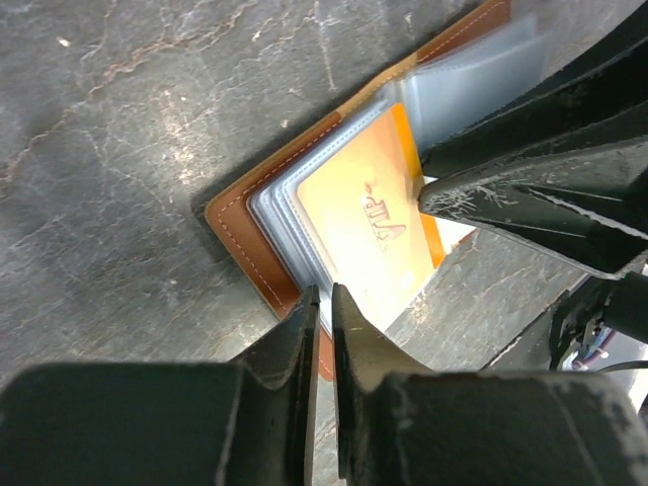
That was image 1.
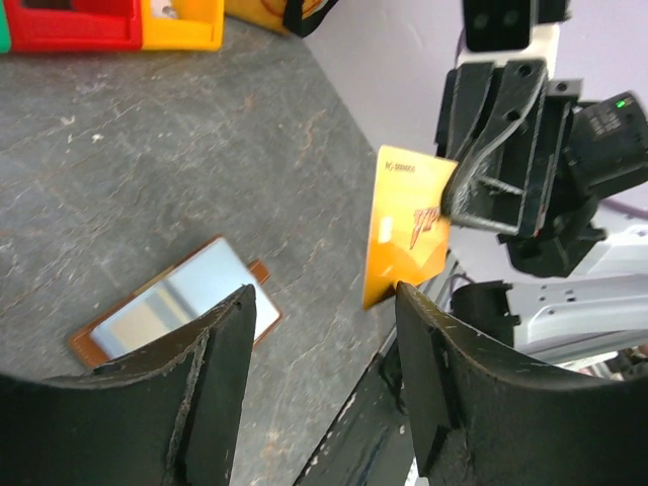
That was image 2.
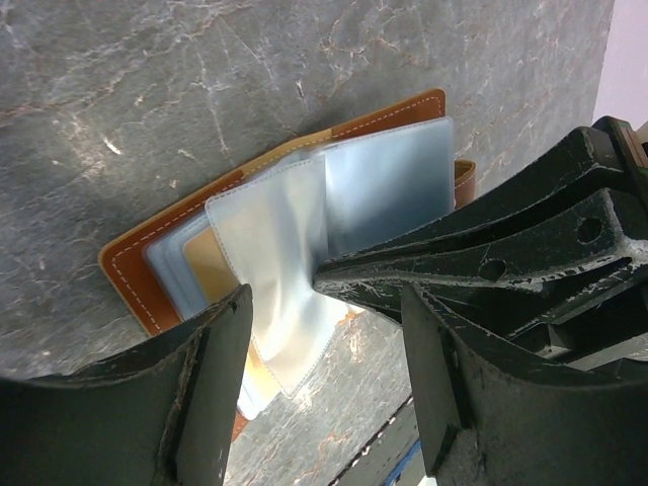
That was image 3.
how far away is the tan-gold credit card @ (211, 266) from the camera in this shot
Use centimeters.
13.8
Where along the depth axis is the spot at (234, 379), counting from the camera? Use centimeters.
12.2
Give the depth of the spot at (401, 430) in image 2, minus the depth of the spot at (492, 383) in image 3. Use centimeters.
40.5
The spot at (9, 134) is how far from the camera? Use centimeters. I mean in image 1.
9.1
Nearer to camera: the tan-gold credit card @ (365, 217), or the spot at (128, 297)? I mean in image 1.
spot at (128, 297)
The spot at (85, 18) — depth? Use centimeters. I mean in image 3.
10.4
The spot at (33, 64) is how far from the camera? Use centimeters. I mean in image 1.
9.0
